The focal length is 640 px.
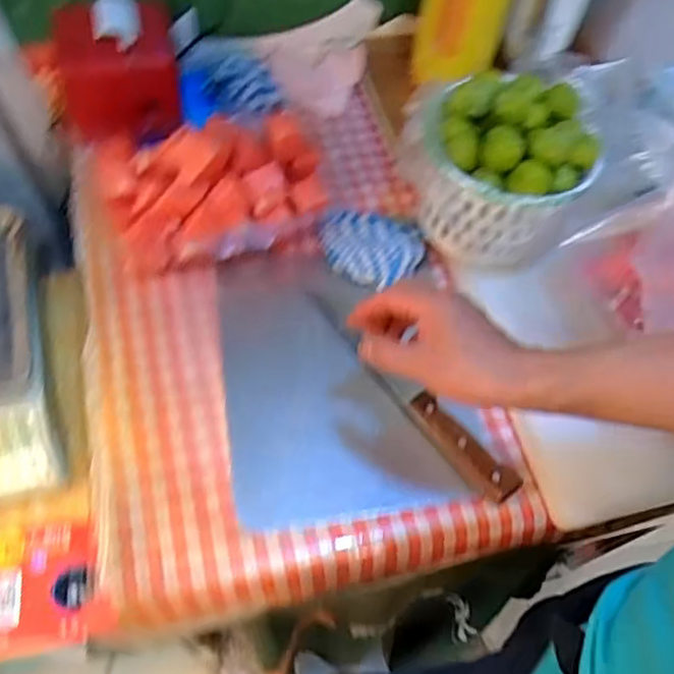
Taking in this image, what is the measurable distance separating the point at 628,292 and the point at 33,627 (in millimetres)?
680

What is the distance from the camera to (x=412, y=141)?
0.666m

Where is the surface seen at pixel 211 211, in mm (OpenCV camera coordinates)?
(-125, -125, 642)

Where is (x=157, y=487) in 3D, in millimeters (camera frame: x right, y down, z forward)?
(-162, 135, 580)

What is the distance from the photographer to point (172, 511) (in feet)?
1.871

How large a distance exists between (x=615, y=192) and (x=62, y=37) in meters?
0.623

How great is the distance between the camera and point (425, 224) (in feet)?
2.286

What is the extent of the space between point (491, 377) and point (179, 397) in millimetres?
327

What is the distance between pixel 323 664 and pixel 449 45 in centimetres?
109.7

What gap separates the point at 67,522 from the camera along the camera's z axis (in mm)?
720

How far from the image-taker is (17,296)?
2.345 ft

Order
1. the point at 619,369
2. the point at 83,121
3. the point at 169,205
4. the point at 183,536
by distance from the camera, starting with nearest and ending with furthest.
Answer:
the point at 619,369 → the point at 183,536 → the point at 169,205 → the point at 83,121

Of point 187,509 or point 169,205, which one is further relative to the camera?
point 169,205

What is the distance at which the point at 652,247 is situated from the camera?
54.2cm

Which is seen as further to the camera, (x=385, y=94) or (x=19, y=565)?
(x=385, y=94)

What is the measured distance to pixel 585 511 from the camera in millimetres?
585

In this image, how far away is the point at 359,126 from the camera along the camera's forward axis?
82.3cm

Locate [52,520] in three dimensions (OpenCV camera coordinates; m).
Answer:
(-0.319, 0.206, 0.722)

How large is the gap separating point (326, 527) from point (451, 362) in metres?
0.220

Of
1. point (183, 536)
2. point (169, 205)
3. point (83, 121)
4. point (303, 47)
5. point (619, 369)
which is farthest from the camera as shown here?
point (303, 47)

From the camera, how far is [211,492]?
578mm

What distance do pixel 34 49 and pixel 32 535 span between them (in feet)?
1.881

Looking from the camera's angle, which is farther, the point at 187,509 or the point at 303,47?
the point at 303,47
